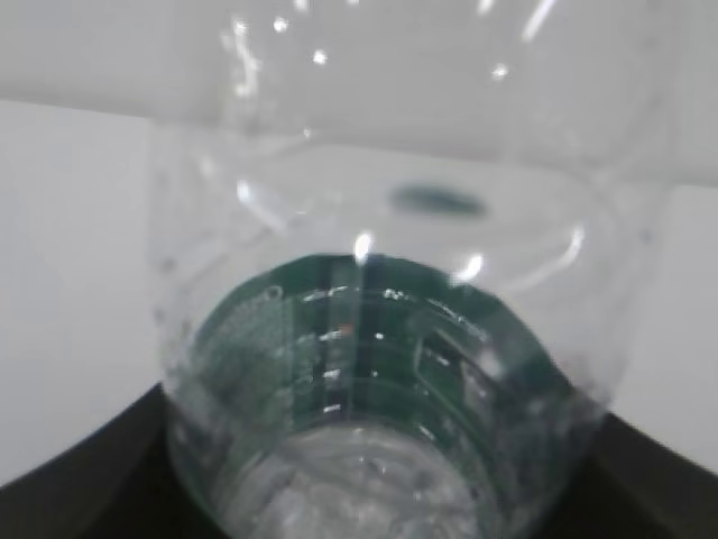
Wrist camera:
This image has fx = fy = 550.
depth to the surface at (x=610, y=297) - 9.5 inches.
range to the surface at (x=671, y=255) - 10.7 inches.
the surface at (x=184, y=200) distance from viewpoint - 11.3 inches.
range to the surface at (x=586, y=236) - 11.1 inches.
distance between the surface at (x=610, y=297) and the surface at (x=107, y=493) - 8.7 inches.
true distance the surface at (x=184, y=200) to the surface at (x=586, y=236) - 8.2 inches.
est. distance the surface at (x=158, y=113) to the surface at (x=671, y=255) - 12.6 inches.
